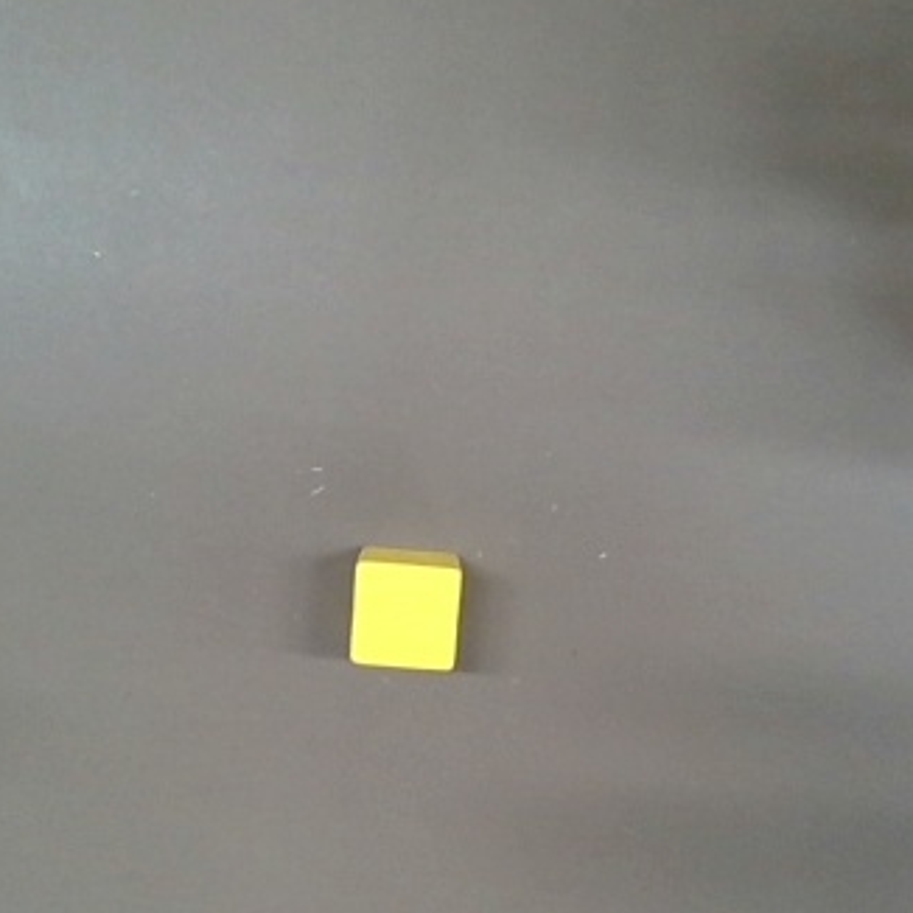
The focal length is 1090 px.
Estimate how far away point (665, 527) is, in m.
0.550
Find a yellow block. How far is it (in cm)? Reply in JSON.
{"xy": [407, 592], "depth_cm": 51.0}
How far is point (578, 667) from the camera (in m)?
0.563
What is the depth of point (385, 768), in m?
0.573
